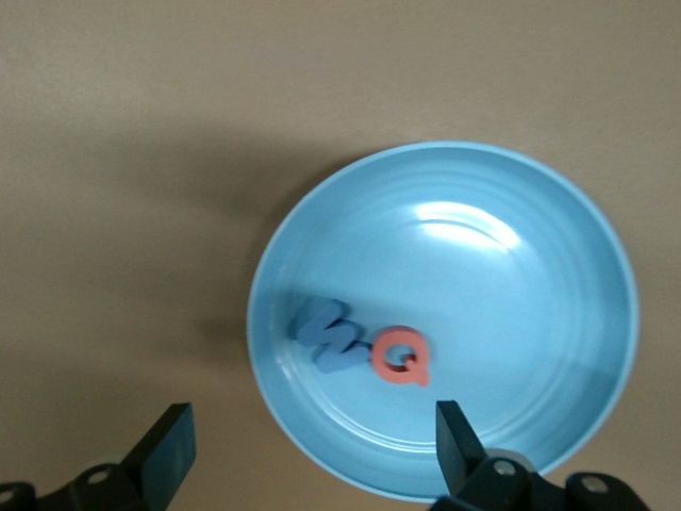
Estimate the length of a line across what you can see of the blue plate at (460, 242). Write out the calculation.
Actual size ≈ 19.6 cm
Edges: (253, 362), (631, 270)
Apparent size = sqrt((631 - 253)^2 + (362 - 270)^2) = 389 px
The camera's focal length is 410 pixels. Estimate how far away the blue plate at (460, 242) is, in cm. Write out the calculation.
Distance from the camera = focal length * actual size / apparent size = 410 * 19.6 / 389 = 20.7 cm
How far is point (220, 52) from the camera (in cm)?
21.4
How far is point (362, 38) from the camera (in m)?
0.209
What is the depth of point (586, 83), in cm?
20.7
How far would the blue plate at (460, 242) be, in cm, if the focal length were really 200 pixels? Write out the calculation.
Distance from the camera = focal length * actual size / apparent size = 200 * 19.6 / 389 = 10.1 cm
